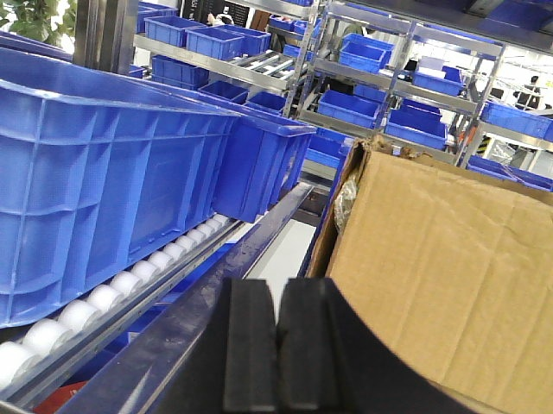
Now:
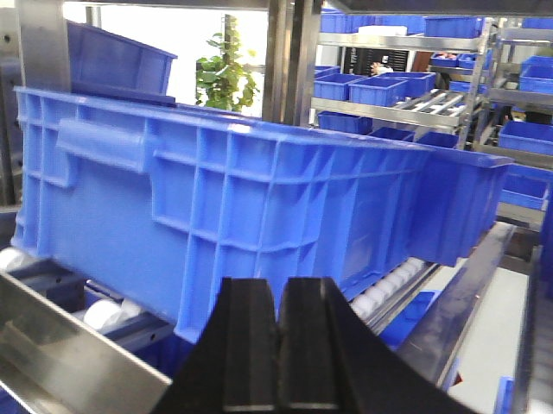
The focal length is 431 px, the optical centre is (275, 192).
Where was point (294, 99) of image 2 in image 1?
[112, 40]
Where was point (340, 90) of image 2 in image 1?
[176, 35]
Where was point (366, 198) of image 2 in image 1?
[164, 160]
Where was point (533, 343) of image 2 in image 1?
hidden
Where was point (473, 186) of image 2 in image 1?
[273, 152]
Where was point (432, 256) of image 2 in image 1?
[235, 213]
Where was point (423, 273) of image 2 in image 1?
[226, 229]
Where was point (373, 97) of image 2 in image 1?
[210, 48]
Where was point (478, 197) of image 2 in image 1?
[278, 161]
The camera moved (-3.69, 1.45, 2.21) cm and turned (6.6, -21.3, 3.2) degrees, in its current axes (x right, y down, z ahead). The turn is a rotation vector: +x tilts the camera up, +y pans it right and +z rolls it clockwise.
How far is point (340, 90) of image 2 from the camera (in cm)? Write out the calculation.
Same point in image 1: (176, 35)
Lens distortion: small
With the camera's turn undone = (176, 35) rotated by (-6.6, 21.3, -3.2) degrees = (332, 93)
Shift in x = 332 − 340 = -8 px, too small to triangulate
Depth by eye ≈ 280.1 cm
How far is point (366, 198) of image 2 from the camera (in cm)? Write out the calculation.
Same point in image 1: (164, 160)
Lens distortion: small
With the camera's turn undone = (164, 160) rotated by (-6.6, 21.3, -3.2) degrees = (327, 212)
Shift in x = 327 − 366 = -39 px
Pixels from centre = 327 − 275 = 52 px
Depth = (focal length × move right − pixels from centre × move ahead) / shift = (431 × (-3.69) − 52 × 2.21) / (-39) = (-1590.39 − 114.92) / (-39) = -1705.31 / (-39) = 43.7 cm
